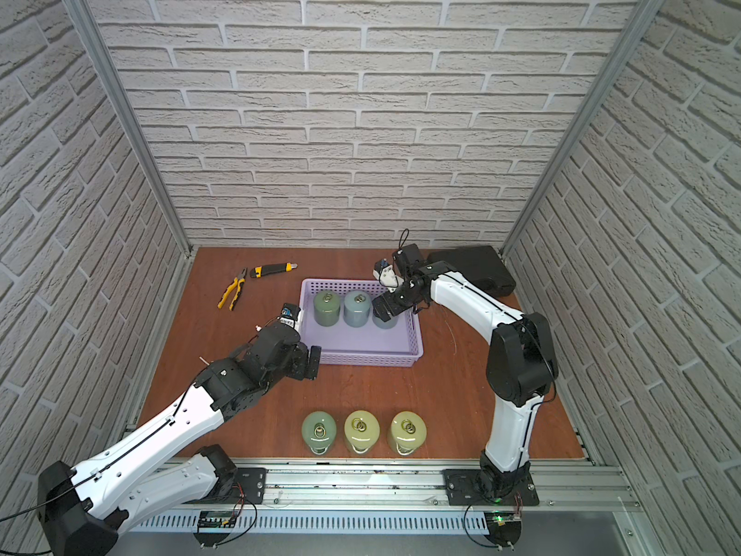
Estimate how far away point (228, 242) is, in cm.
124.8
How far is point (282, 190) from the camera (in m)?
1.08
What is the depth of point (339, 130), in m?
0.93
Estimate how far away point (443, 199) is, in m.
1.11
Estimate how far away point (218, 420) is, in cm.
49.6
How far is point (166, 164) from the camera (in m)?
1.01
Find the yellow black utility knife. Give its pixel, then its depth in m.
(256, 273), 1.139 m
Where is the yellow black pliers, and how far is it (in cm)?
(236, 286), 109.9 cm
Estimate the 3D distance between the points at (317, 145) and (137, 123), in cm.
48.5
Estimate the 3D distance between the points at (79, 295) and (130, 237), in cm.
24.0
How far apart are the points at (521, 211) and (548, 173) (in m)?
0.16
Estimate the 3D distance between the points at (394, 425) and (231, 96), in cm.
89.8
